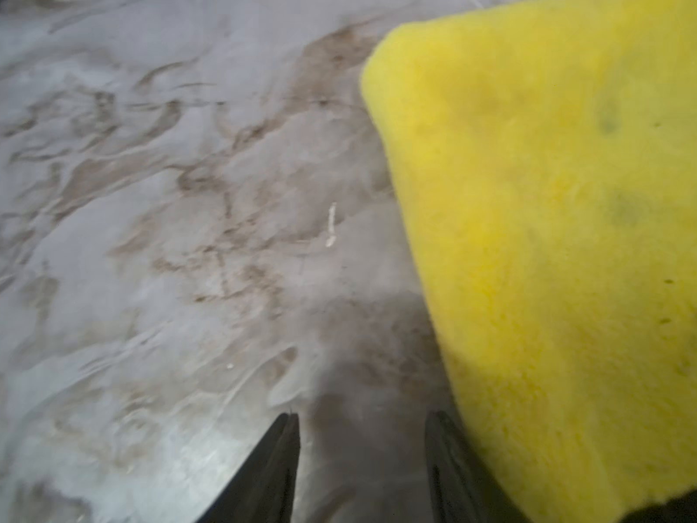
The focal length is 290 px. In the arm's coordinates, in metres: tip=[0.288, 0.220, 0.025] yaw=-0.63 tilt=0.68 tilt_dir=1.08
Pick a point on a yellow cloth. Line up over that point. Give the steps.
Yellow cloth: at (583, 127)
Spot straight below the gripper: (368, 417)
Error right in the picture ≈ 0.081 m
Error up in the picture ≈ 0.098 m
Picture right, in the arm's axes = (cos(yaw), sin(yaw)) = (cos(-0.63), sin(-0.63)) = (0.808, -0.589)
Picture up, in the arm's axes = (-sin(yaw), cos(yaw)) = (0.589, 0.808)
Move = error right · picture right + error up · picture up = 0.081 · (0.808, -0.589) + 0.098 · (0.589, 0.808) = (0.123, 0.031) m
Goal = tip + move = (0.288, 0.220) + (0.123, 0.031) = (0.411, 0.251) m
Length of the move = √(0.123² + 0.031²) = 0.127 m
Lined up already (within 0.02 m)? 0.127 ≥ 0.02, so no
